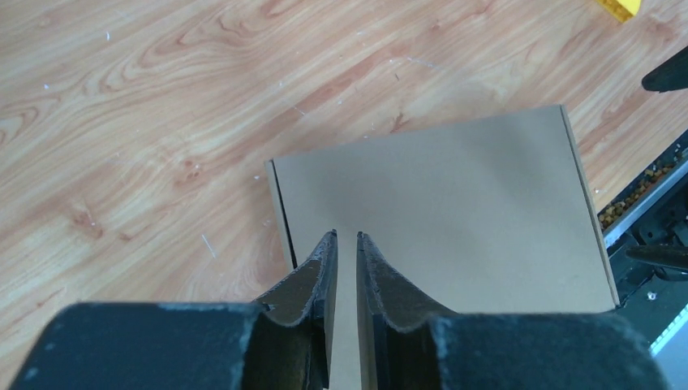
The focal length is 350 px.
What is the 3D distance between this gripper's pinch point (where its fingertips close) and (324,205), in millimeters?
134

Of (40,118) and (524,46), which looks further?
(524,46)

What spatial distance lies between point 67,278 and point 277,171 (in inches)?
7.28

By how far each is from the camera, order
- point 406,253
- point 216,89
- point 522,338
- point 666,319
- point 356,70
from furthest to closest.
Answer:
1. point 666,319
2. point 356,70
3. point 216,89
4. point 406,253
5. point 522,338

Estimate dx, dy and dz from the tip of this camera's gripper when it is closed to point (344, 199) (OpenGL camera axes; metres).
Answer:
(-0.003, 0.016, -0.131)

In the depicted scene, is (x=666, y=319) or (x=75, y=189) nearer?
(x=75, y=189)

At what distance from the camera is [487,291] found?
0.906 ft

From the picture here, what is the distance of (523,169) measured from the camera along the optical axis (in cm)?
29.3

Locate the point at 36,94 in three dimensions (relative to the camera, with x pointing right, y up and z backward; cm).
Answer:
(-25.6, 8.4, -28.2)

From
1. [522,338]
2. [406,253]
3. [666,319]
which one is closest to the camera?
[522,338]

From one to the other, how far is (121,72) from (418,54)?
0.894 ft

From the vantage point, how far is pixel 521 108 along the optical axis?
368mm

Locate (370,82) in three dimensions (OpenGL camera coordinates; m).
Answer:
(0.019, 0.112, -0.339)

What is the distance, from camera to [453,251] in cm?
27.6

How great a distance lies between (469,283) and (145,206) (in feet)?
0.889

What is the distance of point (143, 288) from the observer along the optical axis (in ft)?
0.927

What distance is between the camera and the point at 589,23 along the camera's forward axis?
397 millimetres

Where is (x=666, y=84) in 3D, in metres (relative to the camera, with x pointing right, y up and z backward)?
(0.164, 0.059, -0.180)

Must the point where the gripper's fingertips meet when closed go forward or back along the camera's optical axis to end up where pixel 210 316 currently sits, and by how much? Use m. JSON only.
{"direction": "back", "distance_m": 0.117}

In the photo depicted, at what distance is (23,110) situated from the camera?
27.9 cm

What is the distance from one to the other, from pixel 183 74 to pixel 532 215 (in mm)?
322

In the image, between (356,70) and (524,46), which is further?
(524,46)

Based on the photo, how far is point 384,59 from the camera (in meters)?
0.344

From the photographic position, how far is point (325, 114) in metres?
0.327

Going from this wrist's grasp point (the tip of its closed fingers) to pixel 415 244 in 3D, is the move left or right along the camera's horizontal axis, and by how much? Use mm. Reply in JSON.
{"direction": "right", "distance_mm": 53}

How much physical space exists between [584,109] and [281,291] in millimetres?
423

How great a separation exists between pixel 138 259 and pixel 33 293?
3.03 inches
